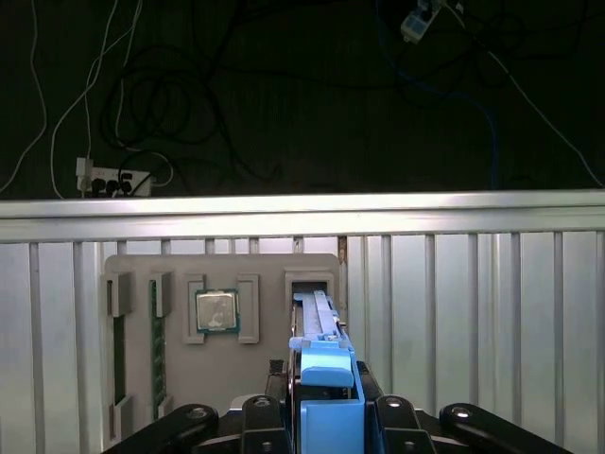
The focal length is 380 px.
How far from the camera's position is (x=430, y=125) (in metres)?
1.168

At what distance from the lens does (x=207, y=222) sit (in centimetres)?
33.7

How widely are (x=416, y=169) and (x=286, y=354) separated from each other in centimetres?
96.7

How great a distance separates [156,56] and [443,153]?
0.951 meters

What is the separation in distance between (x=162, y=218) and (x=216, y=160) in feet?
2.833

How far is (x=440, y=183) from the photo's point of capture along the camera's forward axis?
1172mm

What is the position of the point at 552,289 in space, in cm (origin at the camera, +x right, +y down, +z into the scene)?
(23.1, 5.4, 34.2)

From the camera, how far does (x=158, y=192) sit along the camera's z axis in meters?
1.162

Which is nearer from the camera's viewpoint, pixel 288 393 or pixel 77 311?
pixel 288 393

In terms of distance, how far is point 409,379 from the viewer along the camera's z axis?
342 mm

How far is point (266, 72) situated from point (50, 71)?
26.88 inches

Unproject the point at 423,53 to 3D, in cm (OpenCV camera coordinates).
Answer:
(38.0, -55.8, 116.1)

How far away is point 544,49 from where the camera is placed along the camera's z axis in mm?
1165

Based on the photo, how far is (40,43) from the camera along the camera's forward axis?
116.6 cm

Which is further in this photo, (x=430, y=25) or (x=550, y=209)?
(x=430, y=25)

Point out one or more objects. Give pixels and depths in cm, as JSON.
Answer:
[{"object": "chip", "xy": [216, 310], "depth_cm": 31.8}, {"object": "disk", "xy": [319, 313], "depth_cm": 19.3}, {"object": "grey tray", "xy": [266, 270], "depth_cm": 33.0}]

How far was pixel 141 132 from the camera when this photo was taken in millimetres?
1164
